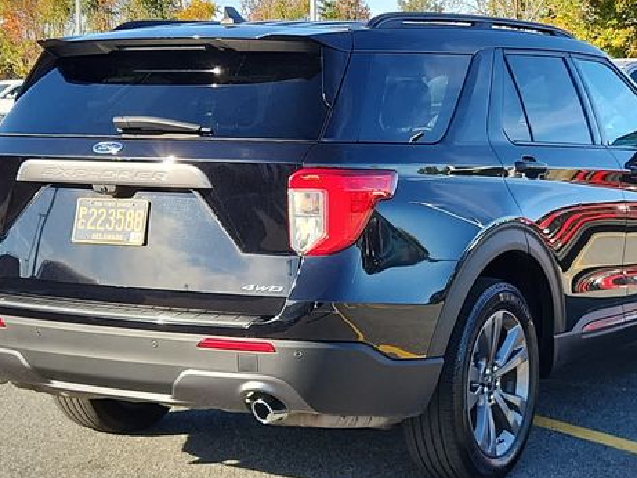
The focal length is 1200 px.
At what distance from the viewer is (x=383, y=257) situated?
403 cm

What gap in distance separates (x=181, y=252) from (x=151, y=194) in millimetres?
233

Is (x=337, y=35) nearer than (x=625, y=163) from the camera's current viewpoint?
Yes

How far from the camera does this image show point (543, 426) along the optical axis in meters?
5.44

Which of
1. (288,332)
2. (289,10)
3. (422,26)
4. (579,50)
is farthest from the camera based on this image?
(289,10)

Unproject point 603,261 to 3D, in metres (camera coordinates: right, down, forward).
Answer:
(1.30, 0.10, 5.43)

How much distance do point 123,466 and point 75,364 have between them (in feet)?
2.69

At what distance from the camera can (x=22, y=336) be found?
429 cm

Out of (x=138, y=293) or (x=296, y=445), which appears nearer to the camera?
(x=138, y=293)

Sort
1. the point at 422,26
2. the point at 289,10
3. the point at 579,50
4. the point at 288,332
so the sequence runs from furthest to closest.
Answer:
the point at 289,10 > the point at 579,50 > the point at 422,26 > the point at 288,332

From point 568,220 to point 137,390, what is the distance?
2.05 metres

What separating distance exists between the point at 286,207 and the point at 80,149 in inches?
32.4

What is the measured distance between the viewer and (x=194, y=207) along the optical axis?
4.08 meters

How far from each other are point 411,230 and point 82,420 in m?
2.01

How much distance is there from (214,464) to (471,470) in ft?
3.54

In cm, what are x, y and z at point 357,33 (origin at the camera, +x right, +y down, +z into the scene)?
(14, -75, 440)

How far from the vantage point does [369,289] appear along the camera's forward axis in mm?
3992

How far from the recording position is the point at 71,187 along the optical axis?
14.0ft

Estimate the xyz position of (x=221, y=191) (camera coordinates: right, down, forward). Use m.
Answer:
(-0.33, -0.16, 4.04)

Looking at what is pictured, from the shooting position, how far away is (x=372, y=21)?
4613 mm

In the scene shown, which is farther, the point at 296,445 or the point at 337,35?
the point at 296,445

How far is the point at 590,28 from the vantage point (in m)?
53.4

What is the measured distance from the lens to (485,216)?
14.7ft
